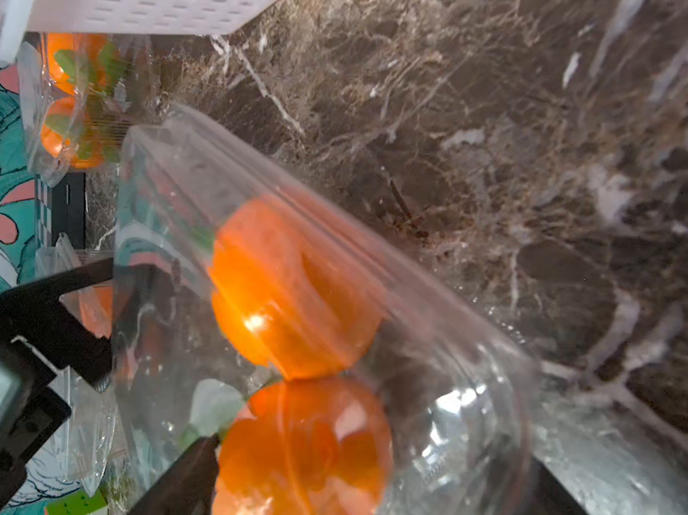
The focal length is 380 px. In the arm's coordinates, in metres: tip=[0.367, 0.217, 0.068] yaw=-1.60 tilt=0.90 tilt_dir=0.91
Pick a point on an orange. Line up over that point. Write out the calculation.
Orange: at (301, 476)
Spot straight below the gripper: (466, 393)
Gap right in the picture ≈ -0.008 m
Gap up in the picture ≈ -0.004 m
Picture right, in the arm's axes = (cos(yaw), sin(yaw)) = (cos(-1.60), sin(-1.60)) = (-0.029, -1.000)
Picture up, in the arm's axes = (-sin(yaw), cos(yaw)) = (1.000, -0.029)
Move = gap right × picture right + gap up × picture up = -0.008 × (-0.029, -1.000) + (-0.004) × (1.000, -0.029) = (-0.004, 0.008) m
New position = tip + move = (0.367, 0.217) + (-0.004, 0.008) = (0.363, 0.225) m
Distance to move = √((-0.004)² + 0.008²) = 0.009 m
Lined up before moving (within 0.02 m)? 0.009 < 0.02, so yes
